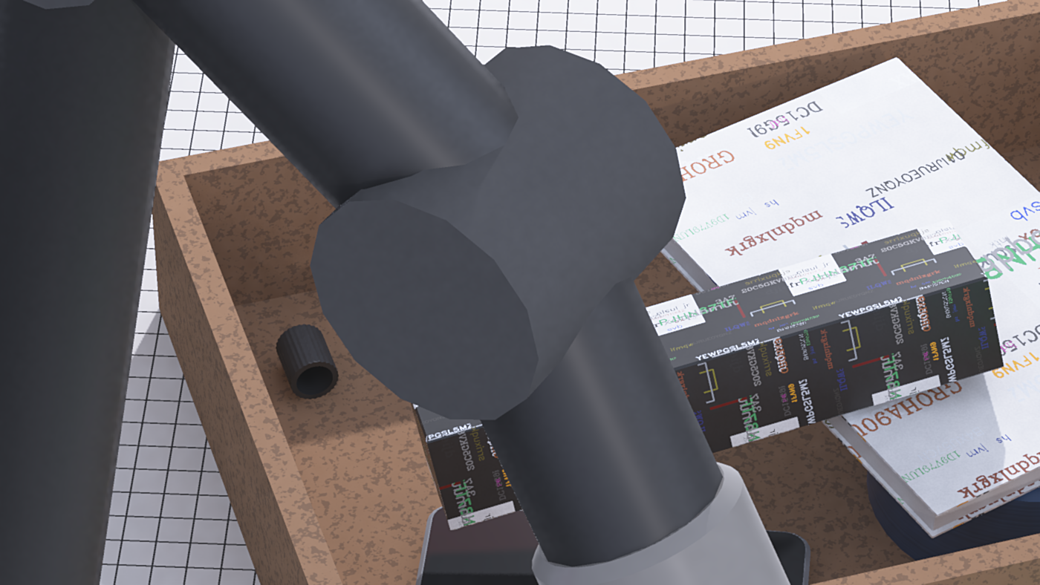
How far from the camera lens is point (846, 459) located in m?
1.494

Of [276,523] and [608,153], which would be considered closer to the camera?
[608,153]

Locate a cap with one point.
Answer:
(307, 361)

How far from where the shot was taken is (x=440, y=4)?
1.713 m

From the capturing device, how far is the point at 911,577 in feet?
4.414

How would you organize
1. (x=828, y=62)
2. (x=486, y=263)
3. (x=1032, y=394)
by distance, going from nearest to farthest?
(x=486, y=263) → (x=1032, y=394) → (x=828, y=62)

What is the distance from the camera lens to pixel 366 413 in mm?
1511

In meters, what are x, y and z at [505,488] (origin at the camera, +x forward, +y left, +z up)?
(1.398, 0.005, -0.070)

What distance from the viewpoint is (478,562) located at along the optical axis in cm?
143.9

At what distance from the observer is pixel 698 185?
58.92 inches

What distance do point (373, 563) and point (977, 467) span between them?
22.7 cm

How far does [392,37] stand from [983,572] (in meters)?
0.612

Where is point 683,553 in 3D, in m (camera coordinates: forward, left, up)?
(0.818, -0.034, -0.055)

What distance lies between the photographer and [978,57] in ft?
5.228

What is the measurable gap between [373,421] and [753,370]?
181 mm

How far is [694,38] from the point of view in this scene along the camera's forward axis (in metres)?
1.696

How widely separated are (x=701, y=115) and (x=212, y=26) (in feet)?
2.627

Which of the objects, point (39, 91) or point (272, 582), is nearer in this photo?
point (39, 91)
